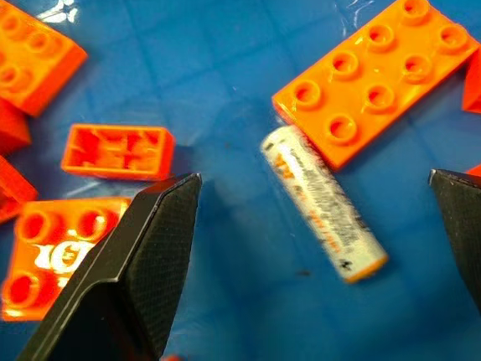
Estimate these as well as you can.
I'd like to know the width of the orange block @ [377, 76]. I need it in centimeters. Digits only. 3
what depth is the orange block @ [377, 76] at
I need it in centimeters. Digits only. 11
